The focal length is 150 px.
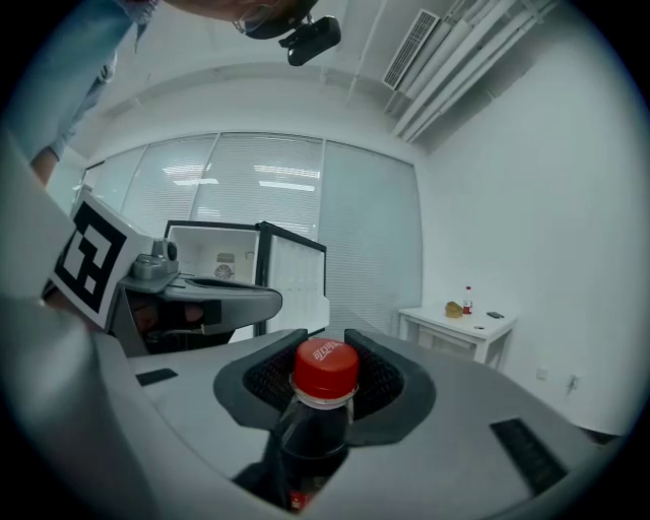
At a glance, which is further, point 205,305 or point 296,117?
point 296,117

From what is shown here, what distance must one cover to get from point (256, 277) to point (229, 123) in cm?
181.5

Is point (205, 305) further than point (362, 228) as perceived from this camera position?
No

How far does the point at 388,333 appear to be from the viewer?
1241mm

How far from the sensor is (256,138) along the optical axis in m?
1.230

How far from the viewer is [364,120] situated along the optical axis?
1481mm

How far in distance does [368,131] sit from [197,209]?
1923 millimetres

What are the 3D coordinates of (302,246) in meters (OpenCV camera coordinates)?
(-0.108, -0.032, 0.681)

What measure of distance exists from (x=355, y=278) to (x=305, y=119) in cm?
171.8

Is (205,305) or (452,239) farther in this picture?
(452,239)

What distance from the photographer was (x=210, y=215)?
1.082 m

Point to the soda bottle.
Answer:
(313,439)

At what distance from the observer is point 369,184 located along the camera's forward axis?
137.8 centimetres

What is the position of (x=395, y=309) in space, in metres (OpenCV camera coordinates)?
(0.628, 0.507, 1.280)

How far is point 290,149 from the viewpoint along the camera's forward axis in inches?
50.33

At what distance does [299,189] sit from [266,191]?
0.275 meters

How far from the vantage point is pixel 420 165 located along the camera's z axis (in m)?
1.552

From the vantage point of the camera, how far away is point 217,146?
45.22 inches
